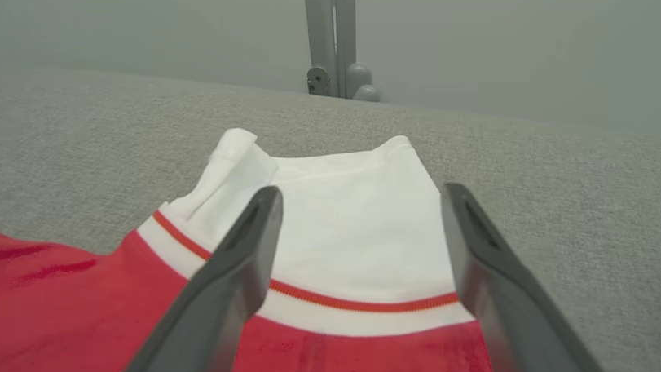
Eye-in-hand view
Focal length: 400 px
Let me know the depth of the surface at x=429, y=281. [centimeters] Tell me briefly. Relative to the camera, the surface at x=429, y=281 sits at a depth of 15.5 cm.
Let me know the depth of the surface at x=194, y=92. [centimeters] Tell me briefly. In this image, the depth of the surface at x=194, y=92 is roughly 32.6 cm.
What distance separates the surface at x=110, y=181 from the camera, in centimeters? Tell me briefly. Along the camera's viewing axis, the surface at x=110, y=181 is 22.9 cm out.
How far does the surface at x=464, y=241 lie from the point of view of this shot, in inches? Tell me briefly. Along the camera's viewing axis, the surface at x=464, y=241 is 3.3 in out.
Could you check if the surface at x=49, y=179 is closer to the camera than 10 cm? No.
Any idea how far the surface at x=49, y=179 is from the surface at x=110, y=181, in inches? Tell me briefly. The distance separating the surface at x=49, y=179 and the surface at x=110, y=181 is roughly 1.5 in.
